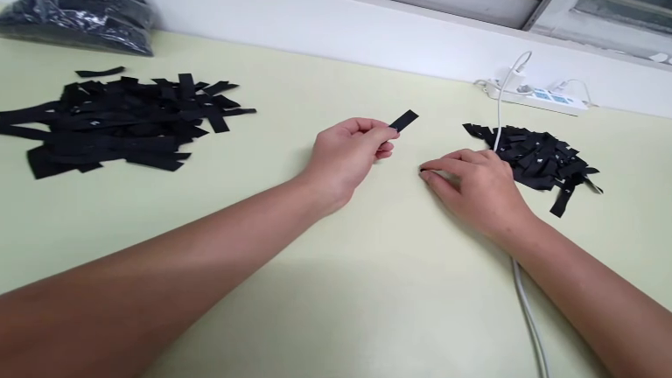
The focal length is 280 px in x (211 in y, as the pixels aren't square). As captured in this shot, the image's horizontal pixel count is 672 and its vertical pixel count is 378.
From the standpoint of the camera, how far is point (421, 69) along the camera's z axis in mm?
483

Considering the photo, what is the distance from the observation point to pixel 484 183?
25.8cm

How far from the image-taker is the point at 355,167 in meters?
0.254

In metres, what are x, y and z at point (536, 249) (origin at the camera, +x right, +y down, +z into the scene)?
(0.171, 0.072, 0.233)

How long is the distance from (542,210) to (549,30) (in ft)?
1.689

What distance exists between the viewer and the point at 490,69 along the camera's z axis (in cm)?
48.9

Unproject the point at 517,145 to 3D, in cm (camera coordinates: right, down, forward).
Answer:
(24.9, -7.2, 34.1)

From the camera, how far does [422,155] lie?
0.368m

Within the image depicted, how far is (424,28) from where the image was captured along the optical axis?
431 mm

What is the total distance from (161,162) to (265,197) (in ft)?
0.487

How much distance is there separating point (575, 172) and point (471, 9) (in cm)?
47.9

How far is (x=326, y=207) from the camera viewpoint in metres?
0.262

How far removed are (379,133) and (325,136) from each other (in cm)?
5.6

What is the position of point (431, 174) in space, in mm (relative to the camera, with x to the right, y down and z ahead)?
(110, -19, 321)

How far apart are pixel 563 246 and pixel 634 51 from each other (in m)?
0.699

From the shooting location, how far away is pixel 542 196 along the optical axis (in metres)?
0.332

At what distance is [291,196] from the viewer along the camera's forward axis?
0.800 ft

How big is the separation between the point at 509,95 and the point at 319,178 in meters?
0.470
